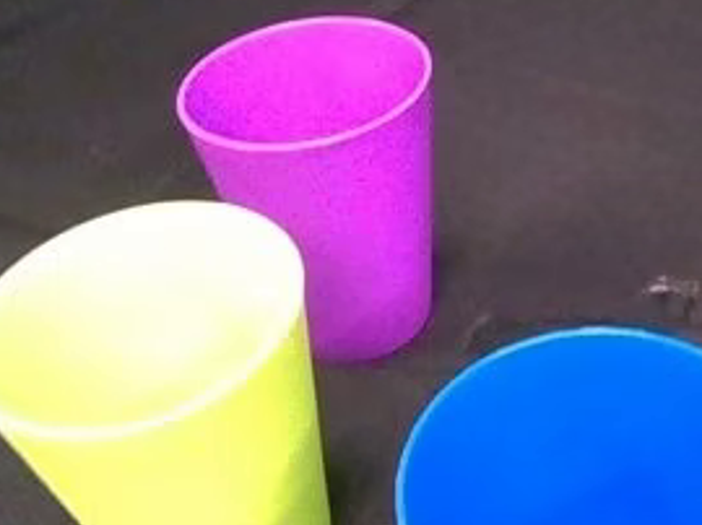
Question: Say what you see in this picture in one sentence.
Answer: A purple cup, a yellow cup and a blue cup stand on a dark surface, with the yellow and blue ones partly cut off by the edges of the picture.

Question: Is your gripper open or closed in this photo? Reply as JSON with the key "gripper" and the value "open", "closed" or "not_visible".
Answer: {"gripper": "not_visible"}

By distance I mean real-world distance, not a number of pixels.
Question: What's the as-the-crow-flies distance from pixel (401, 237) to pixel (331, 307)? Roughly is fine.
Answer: Just about 3 cm.

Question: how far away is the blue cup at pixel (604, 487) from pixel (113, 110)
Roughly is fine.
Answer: My estimate is 29 cm.

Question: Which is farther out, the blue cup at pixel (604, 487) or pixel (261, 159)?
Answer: The more distant is pixel (261, 159).

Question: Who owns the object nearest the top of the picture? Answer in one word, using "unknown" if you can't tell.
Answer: Unknown

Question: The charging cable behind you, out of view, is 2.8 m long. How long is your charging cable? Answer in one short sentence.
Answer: The charging cable is 2.8 m long.

